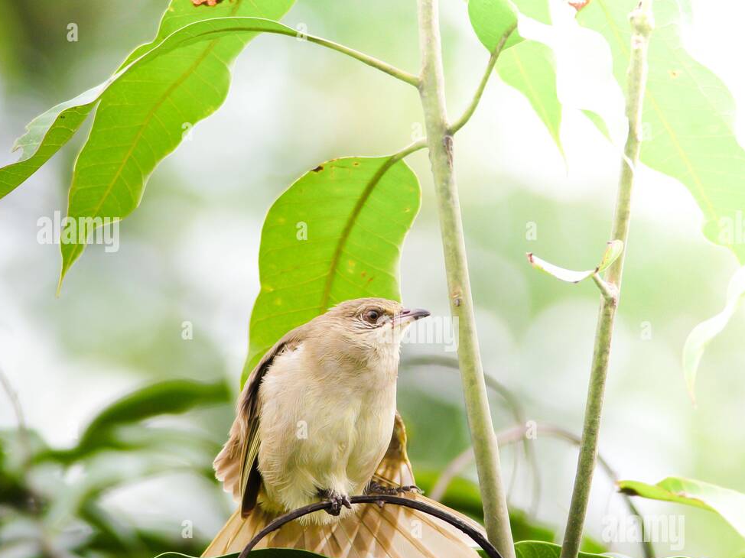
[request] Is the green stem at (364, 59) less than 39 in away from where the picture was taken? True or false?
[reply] True.
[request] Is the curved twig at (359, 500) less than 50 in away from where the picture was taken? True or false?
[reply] True.
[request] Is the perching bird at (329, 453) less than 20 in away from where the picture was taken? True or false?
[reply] False.
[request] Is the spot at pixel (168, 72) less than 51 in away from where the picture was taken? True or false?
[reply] True.
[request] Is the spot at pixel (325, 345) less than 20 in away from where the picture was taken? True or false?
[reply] False.
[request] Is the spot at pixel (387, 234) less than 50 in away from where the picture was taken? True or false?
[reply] True.
